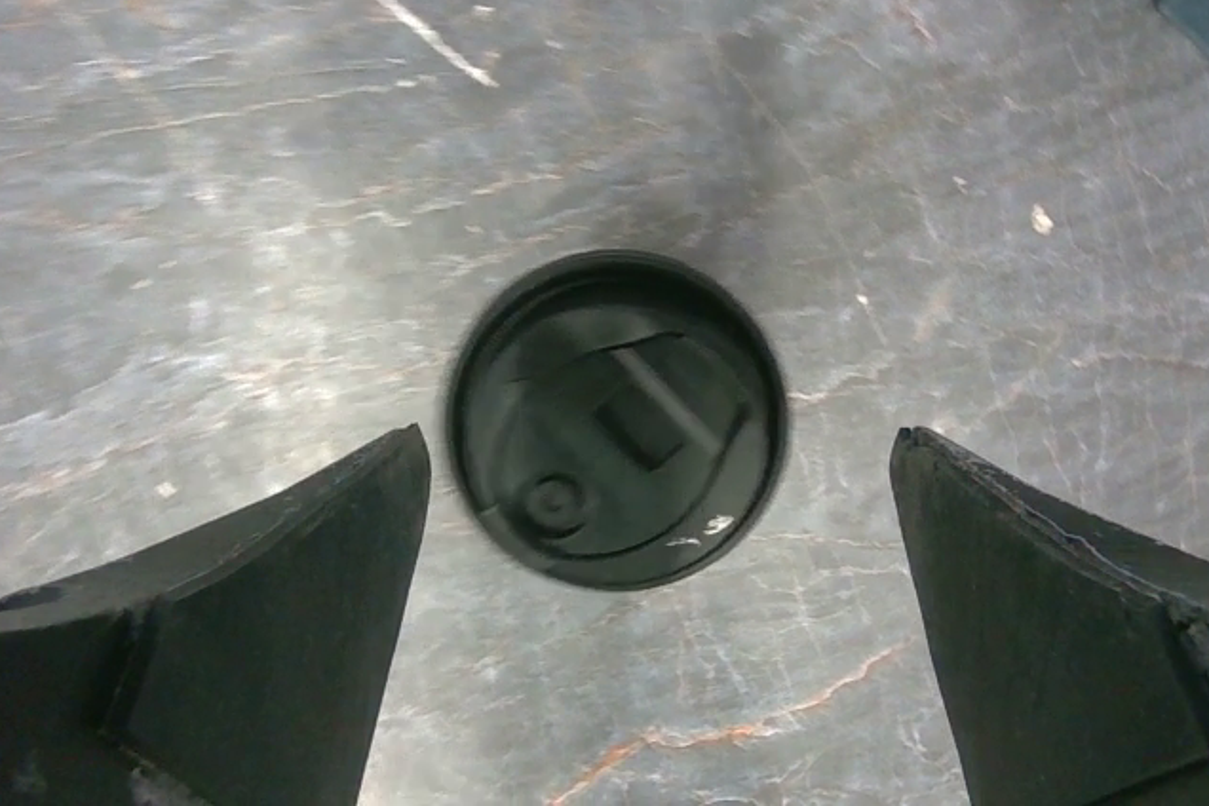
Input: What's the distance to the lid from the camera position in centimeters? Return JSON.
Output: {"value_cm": 19.0}
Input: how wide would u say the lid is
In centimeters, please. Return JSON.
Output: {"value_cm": 8.1}
